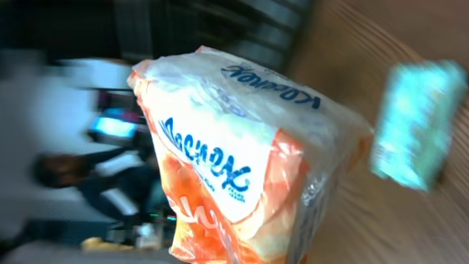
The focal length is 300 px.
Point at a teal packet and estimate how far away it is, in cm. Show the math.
Location: (428, 84)
Edges: (398, 182), (435, 61)
Size in pixels = sqrt((435 - 398)^2 + (182 - 61)^2) = 127 px
True size: about 12.0 cm
Distance from the camera = focal length * true size / size in pixels = 300 * 12.0 / 127 = 28.3 cm
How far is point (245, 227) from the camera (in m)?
0.070
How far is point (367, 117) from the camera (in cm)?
37.9
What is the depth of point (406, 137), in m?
0.289
